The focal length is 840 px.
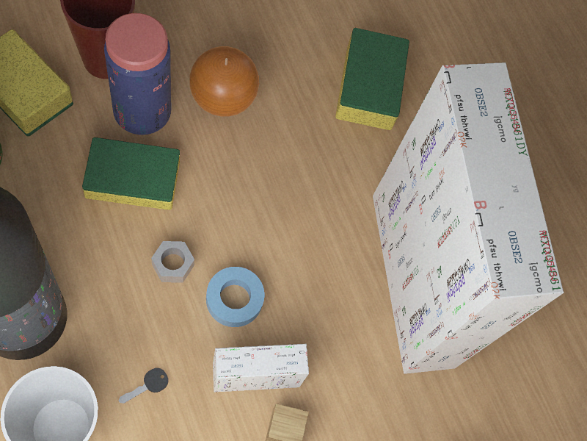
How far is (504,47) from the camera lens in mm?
1052

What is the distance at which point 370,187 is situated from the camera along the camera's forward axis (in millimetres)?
956

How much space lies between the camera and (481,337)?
29.76 inches

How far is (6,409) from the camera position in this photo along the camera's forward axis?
0.741m

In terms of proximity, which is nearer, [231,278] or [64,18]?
[231,278]

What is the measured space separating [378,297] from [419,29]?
35.4 centimetres

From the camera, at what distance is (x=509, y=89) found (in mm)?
699

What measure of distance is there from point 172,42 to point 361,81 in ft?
0.749

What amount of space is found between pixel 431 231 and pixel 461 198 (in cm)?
8.5

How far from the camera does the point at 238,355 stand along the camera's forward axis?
2.605ft

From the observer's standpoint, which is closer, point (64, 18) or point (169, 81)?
point (169, 81)

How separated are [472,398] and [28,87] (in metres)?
0.575

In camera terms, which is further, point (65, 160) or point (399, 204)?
point (65, 160)

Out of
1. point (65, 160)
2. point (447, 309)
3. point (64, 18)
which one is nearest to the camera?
point (447, 309)

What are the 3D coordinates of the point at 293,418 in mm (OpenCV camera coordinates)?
(0, 191, 816)

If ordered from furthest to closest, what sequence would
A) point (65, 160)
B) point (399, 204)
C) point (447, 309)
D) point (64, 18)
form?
point (64, 18) → point (65, 160) → point (399, 204) → point (447, 309)

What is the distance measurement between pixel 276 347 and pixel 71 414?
0.692ft

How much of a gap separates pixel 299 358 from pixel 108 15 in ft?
1.445

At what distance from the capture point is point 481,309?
655 mm

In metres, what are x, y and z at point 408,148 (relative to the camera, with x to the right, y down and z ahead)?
(0.110, -0.069, 0.808)

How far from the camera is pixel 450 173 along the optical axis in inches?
27.60

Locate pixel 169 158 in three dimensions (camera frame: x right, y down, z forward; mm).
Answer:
(-134, -67, 906)

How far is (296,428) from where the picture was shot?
2.667 ft
